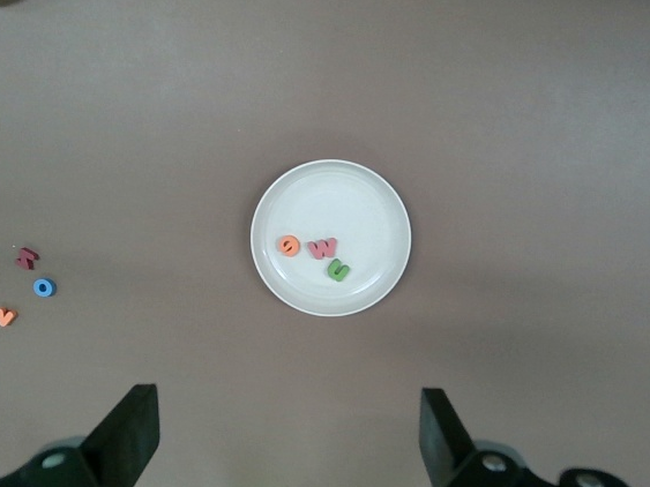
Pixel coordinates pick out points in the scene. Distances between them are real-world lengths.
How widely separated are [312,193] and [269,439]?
358 mm

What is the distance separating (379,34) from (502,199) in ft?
0.829

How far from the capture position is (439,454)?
0.125m

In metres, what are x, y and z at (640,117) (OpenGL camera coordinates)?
(0.383, 0.154, -0.536)

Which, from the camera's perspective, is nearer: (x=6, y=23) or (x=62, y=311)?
(x=6, y=23)

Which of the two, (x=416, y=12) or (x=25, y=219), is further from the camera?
(x=25, y=219)

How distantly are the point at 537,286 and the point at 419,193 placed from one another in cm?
19.9

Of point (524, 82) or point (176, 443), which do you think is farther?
point (176, 443)

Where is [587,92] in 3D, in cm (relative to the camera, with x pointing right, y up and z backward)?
(31.6, 18.2, -53.1)

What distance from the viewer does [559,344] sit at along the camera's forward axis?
0.598 m

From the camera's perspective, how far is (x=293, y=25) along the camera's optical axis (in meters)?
0.523

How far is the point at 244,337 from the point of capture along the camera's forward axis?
609 millimetres

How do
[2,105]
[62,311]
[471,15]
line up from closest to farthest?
[471,15] < [2,105] < [62,311]

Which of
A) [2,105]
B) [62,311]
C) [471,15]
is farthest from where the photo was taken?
[62,311]

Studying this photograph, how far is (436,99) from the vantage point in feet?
1.763

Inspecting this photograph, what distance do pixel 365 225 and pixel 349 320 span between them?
0.428 ft

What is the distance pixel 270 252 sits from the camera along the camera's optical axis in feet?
1.882

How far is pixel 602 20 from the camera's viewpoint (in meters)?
0.515

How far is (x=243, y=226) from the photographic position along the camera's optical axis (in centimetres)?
57.6

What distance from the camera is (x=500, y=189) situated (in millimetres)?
558

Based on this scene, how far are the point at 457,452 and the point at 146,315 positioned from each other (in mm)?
566

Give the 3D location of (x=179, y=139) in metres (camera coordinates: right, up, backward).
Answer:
(-0.182, 0.131, -0.555)

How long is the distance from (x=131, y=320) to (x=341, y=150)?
1.194 feet
